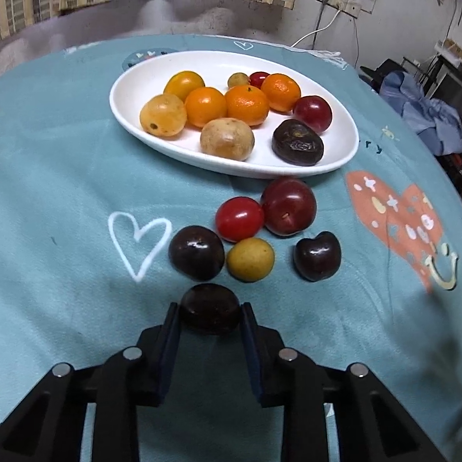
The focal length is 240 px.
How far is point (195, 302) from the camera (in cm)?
11.3
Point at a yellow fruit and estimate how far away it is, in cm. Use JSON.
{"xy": [250, 260], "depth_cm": 13.0}
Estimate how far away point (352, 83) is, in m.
0.33
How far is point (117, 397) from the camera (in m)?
0.06
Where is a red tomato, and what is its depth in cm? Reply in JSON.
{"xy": [239, 219], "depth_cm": 13.9}
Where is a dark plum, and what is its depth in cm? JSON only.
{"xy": [196, 253], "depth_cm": 12.6}
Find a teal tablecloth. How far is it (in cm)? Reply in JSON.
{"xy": [14, 187], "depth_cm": 15.3}
